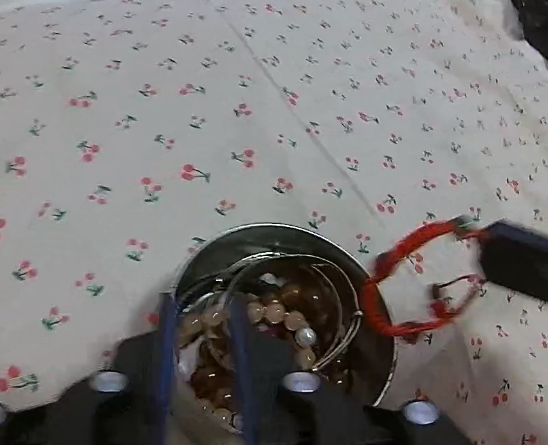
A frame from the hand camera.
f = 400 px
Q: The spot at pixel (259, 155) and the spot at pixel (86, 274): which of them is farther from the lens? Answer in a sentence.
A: The spot at pixel (259, 155) is the farther one.
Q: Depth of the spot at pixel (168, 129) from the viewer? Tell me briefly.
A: Roughly 9.6 in from the viewpoint.
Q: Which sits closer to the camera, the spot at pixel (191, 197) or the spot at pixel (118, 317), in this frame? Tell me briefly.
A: The spot at pixel (118, 317), by the look of it.
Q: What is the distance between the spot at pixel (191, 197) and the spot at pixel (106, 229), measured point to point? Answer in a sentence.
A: It's about 2.1 in.
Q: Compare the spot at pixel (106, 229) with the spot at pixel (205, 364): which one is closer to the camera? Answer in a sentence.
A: The spot at pixel (205, 364) is in front.
